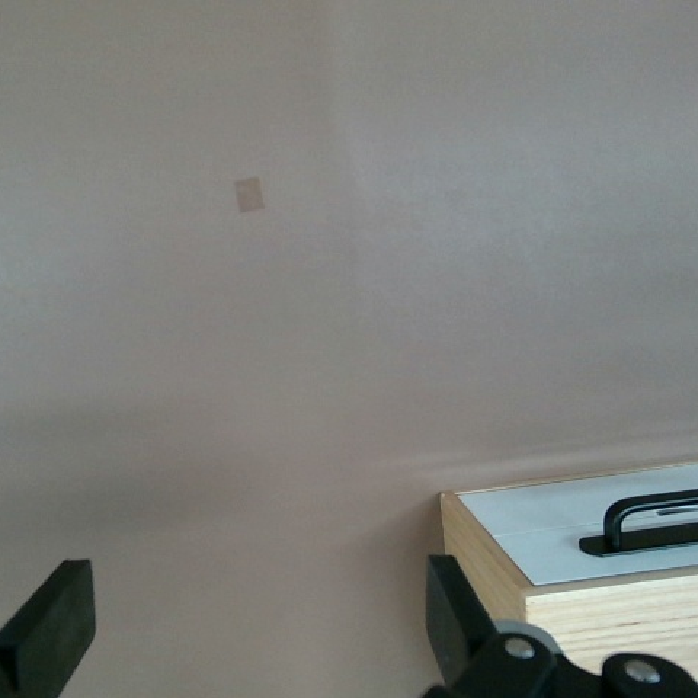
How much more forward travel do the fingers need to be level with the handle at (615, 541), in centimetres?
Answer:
23.7 cm.
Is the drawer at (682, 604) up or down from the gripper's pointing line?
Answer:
To aim directly at the drawer at (682, 604), the end effector must shift, in its own frame, down.
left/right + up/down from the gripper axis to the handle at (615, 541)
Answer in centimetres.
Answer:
The alignment correction needed for the handle at (615, 541) in the tool frame is 24.2 cm to the right and 9.5 cm down.
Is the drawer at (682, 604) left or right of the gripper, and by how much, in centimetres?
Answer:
Roughly 26.0 cm to the right for the drawer at (682, 604).
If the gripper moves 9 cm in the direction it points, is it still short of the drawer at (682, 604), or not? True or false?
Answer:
true
